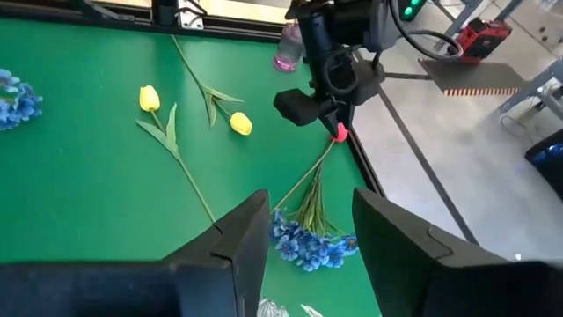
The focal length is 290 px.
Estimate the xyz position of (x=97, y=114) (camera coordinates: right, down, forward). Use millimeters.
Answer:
(-330, -76, 513)

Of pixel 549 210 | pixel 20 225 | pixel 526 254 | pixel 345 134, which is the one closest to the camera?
pixel 20 225

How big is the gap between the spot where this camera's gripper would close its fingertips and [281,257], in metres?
0.387

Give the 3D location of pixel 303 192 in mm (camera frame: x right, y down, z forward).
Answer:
(46, 69, 547)

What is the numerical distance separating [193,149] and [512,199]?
2.361 m

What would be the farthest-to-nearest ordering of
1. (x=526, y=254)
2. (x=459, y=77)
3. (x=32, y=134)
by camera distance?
(x=459, y=77) → (x=526, y=254) → (x=32, y=134)

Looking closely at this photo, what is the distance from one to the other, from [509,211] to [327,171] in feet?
6.630

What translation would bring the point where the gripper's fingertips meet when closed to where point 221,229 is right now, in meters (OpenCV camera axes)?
(-0.025, 0.000, -0.038)

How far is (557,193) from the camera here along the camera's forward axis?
218.9cm

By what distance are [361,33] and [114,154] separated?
16.87 inches

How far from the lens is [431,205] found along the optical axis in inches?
69.29

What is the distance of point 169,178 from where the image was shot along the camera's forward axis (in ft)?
1.595

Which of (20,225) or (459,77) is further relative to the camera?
(459,77)

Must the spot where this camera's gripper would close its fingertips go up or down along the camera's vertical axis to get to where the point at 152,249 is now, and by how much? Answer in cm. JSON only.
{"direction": "down", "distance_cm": 11.8}

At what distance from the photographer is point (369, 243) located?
0.090 meters

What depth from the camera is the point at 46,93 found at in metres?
0.505

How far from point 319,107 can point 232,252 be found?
400mm

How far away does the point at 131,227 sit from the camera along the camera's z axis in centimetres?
42.5

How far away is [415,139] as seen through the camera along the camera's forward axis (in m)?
2.074

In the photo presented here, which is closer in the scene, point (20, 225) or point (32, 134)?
point (20, 225)

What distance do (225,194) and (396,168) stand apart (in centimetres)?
159.2

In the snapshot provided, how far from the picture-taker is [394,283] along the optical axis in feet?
0.247

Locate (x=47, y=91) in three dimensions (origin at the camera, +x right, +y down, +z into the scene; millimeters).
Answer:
(-418, -116, 509)

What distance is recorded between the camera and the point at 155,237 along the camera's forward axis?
42.7 centimetres

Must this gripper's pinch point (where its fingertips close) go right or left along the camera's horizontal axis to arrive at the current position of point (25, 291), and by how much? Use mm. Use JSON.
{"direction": "left", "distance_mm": 43}

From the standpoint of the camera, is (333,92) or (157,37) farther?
(157,37)

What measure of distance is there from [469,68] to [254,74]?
3121 mm
